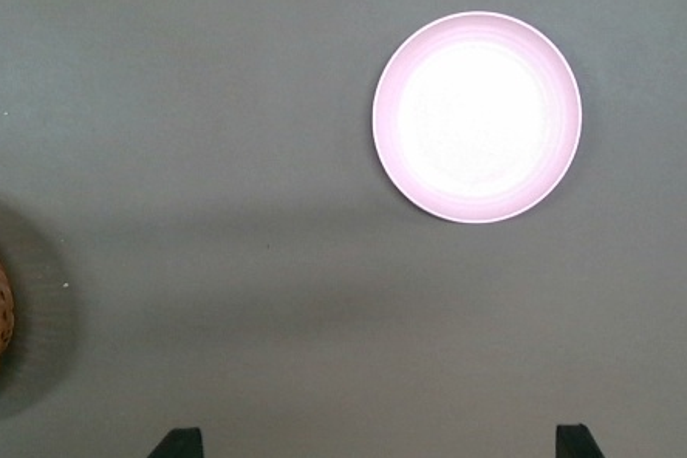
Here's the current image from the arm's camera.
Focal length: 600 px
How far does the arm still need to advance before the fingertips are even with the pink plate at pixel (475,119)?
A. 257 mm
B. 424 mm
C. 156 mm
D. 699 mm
B.
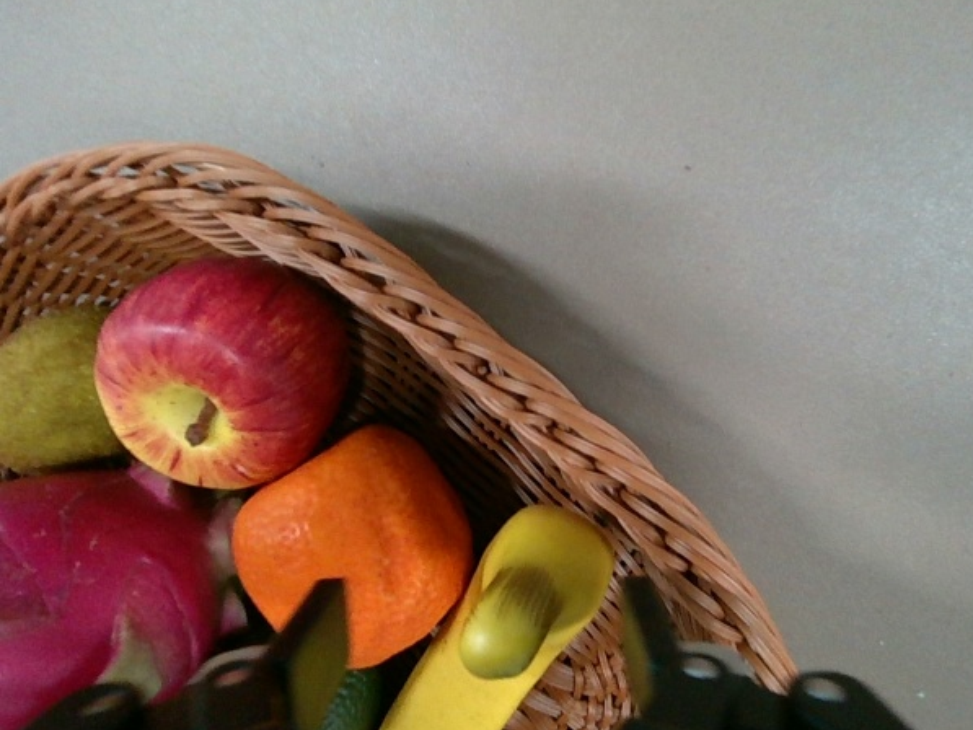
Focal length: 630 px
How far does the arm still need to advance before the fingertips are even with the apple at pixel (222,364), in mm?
23 mm
